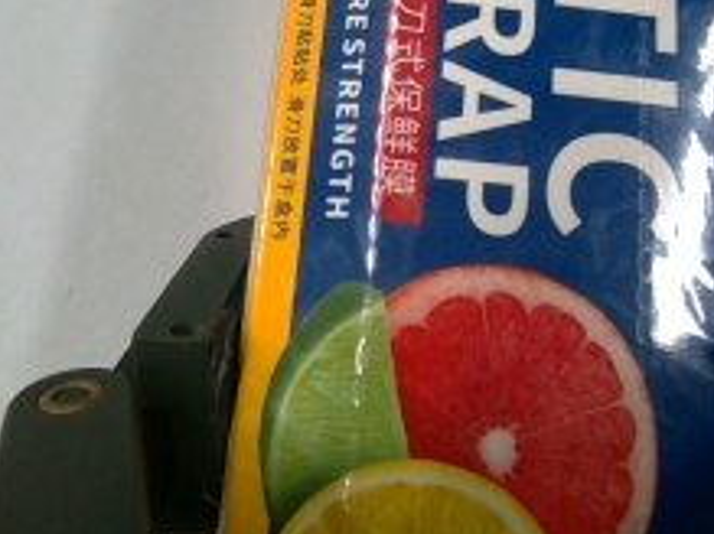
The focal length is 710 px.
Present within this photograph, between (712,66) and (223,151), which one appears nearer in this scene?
(712,66)

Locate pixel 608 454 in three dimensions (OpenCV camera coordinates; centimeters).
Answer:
(2.6, 1.9, 7.2)

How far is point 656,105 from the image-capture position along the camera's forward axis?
7.9 centimetres

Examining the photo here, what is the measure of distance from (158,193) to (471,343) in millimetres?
119

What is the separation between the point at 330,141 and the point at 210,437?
0.035m

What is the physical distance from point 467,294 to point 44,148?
0.137 metres

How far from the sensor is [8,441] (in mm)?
65

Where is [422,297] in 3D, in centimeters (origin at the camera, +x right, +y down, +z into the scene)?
(0.7, 0.3, 7.5)

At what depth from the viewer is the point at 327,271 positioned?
3.03 inches

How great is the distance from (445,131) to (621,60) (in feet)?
0.074

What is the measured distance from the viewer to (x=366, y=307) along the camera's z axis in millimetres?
76

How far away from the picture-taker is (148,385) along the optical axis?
7.5cm

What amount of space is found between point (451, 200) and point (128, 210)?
0.116 metres

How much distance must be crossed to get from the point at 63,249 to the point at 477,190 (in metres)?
0.126

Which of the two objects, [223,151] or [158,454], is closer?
[158,454]

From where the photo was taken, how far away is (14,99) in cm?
17.7

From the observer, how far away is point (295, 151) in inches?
3.17

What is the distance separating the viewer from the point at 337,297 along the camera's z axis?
76mm

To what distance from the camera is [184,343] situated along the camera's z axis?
0.073m

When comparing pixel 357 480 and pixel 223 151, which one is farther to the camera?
pixel 223 151

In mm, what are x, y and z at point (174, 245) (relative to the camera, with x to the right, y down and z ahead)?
(-43, -5, 172)
